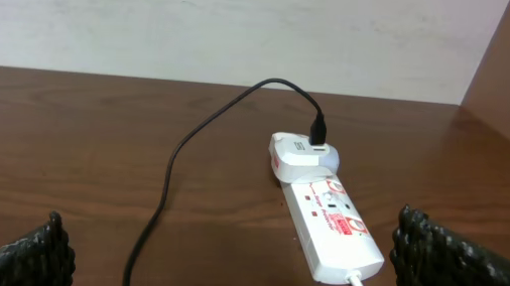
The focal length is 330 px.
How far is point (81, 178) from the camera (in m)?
0.353
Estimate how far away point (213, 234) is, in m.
0.309
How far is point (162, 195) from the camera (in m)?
0.338
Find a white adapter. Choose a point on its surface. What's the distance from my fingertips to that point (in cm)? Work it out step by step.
Where the fingertips would meet: pixel (225, 250), depth: about 9.5 cm
White adapter: pixel (344, 257), depth: about 27.4 cm
Forward = object depth - fingertip depth = 27.4 - 9.5 = 17.9 cm
Right of the fingertips: about 10.0 cm
Down from the fingertips: about 7.2 cm
Straight-line distance = sqrt(forward^2 + right^2 + down^2) = sqrt(17.9^2 + 10.0^2 + 7.2^2) = 21.7 cm
